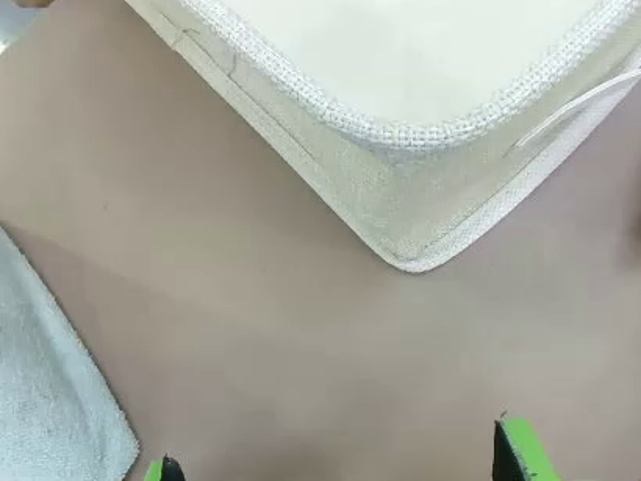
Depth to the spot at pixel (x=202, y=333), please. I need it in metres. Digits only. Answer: 0.256
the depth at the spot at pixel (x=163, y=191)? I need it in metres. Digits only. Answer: 0.272
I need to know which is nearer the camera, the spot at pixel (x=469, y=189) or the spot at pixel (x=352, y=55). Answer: spot at pixel (x=469, y=189)
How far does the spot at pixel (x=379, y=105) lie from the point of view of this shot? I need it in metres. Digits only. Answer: 0.259
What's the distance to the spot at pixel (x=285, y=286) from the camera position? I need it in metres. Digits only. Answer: 0.254
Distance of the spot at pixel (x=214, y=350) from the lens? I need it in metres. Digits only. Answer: 0.254
